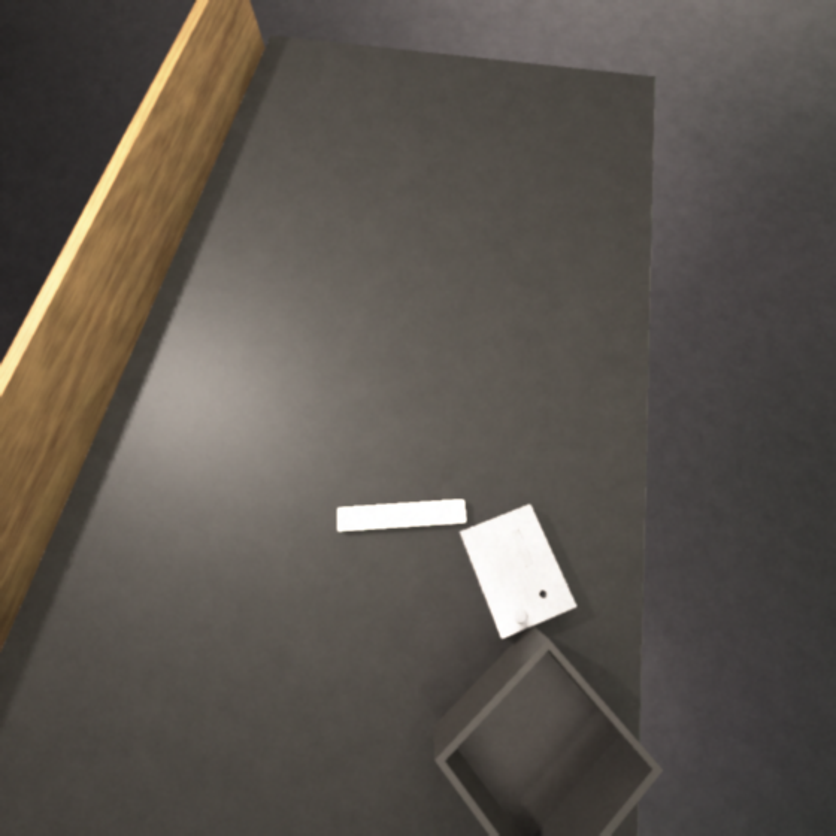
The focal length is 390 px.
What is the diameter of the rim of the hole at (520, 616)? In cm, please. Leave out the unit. 1.9
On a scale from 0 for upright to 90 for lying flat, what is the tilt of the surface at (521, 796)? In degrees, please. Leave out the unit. 90
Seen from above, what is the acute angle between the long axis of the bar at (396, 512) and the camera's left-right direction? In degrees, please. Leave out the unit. 4
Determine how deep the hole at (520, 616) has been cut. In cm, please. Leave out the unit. 1.1
